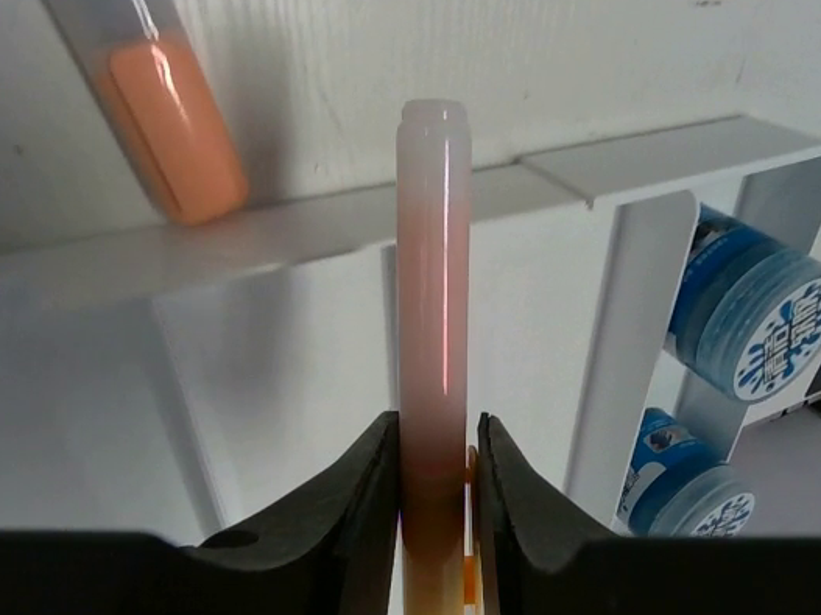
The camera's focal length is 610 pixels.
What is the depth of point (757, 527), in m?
0.448
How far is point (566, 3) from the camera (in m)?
0.195
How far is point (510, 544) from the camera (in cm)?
7.5
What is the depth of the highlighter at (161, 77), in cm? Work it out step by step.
Actual size ≈ 2.6 cm
Edges: (103, 109), (197, 59)
Apparent size = √((197 - 103)² + (109 - 59)²) = 106 px
Depth = focal length · actual size / apparent size = 610 · 2.6 / 106 = 15.0 cm
